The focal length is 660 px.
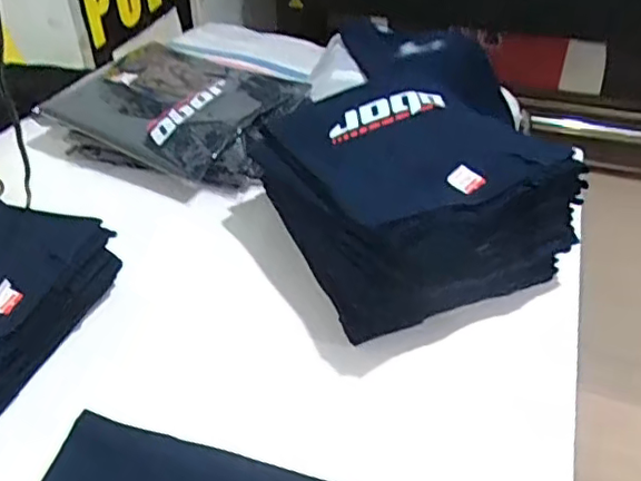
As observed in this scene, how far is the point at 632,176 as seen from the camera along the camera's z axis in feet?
7.45

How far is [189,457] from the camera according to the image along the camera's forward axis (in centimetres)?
64.2

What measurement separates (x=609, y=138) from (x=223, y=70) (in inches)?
59.60

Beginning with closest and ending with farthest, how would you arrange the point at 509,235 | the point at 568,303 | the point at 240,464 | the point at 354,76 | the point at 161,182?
1. the point at 240,464
2. the point at 509,235
3. the point at 568,303
4. the point at 161,182
5. the point at 354,76

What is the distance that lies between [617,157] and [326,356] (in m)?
1.81

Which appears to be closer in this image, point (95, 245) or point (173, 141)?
point (95, 245)

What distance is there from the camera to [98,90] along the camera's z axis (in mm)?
1108

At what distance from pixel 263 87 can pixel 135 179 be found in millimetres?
271

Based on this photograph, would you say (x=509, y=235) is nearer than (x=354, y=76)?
Yes

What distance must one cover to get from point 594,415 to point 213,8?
193.9 centimetres

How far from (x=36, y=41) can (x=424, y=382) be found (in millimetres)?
1511

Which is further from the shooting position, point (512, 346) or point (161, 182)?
point (161, 182)

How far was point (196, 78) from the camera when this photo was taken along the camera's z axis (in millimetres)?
1126

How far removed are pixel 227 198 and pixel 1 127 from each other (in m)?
0.48

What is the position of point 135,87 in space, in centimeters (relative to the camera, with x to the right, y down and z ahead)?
(-31.2, -25.8, 110.5)

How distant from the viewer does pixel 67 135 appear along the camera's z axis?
108.1cm

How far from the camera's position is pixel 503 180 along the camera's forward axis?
0.78m

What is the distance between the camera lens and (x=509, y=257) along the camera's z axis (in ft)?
2.65

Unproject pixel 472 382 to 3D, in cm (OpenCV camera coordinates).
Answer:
(19.3, 18.0, 83.8)

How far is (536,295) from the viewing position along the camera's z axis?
82.8 centimetres

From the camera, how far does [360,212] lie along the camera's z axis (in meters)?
0.79

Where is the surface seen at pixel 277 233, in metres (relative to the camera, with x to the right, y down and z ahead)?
(-0.065, -0.011, 0.997)

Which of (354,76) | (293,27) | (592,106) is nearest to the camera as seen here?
(354,76)
